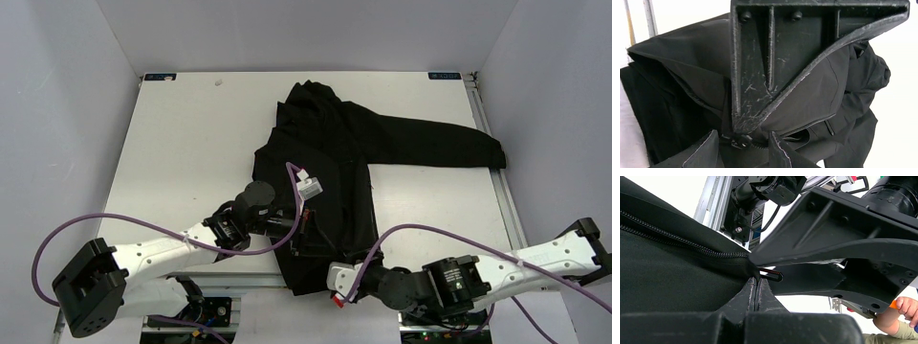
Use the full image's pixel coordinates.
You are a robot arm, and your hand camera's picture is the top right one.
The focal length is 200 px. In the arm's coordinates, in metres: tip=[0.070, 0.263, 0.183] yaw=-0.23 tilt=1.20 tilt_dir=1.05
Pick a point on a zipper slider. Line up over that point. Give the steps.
Zipper slider: pixel (741, 140)
Going straight down, the gripper lands at: (742, 135)
Offset right in the picture ≈ -0.003 m
Offset up in the picture ≈ -0.004 m
Picture right, in the arm's axes = (cos(yaw), sin(yaw)) = (cos(-0.23), sin(-0.23)) = (0.974, -0.228)
Picture up, in the arm's axes = (-sin(yaw), cos(yaw)) = (0.228, 0.974)
Move = offset right · picture right + offset up · picture up = -0.003 · (0.974, -0.228) + (-0.004) · (0.228, 0.974) = (-0.004, -0.003) m
Goal = tip + move = (0.070, 0.263) + (-0.004, -0.003) = (0.066, 0.260) m
Length of the move = √((-0.004)² + (-0.003)²) = 0.005 m
Lined up before moving (within 0.02 m)? 0.005 < 0.02, so yes
